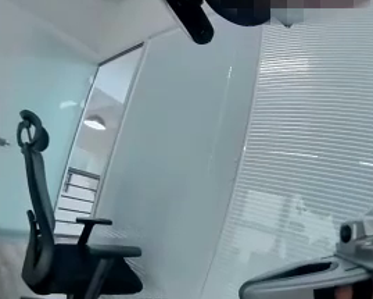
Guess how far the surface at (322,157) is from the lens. About 3.0 feet.
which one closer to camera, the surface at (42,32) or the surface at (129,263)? The surface at (129,263).
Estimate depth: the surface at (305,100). About 3.5 feet.
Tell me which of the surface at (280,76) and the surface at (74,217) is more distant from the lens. The surface at (74,217).
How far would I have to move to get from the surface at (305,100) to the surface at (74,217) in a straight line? About 9.7 feet.
